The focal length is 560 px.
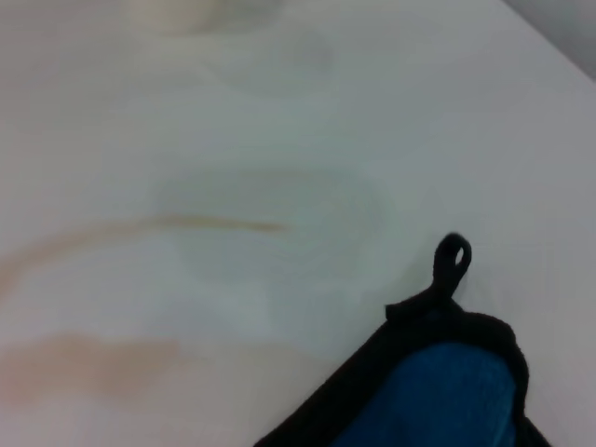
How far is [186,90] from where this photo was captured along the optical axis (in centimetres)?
30.4

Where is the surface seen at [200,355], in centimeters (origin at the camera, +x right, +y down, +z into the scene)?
(-4.0, 5.1, 22.1)

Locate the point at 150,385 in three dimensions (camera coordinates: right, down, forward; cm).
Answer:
(-5.8, 6.1, 21.4)

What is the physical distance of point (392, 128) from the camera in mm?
299

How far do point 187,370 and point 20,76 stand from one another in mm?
185

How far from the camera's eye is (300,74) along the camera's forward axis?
0.32 metres

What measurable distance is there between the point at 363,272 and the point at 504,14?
22.5 centimetres

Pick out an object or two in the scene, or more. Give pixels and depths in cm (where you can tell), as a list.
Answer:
- stains (85, 364): 21.4 cm
- rag (447, 392)

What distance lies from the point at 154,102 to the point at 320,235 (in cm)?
11.6

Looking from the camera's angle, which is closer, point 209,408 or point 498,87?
point 209,408

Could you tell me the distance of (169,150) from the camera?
28.0 centimetres

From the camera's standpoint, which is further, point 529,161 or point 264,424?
point 529,161

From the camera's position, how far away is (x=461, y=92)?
1.047 feet

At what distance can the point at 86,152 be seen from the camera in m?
0.27

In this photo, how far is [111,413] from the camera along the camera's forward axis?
205mm

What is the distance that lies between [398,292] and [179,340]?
0.09 meters

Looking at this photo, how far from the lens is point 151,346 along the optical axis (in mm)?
220
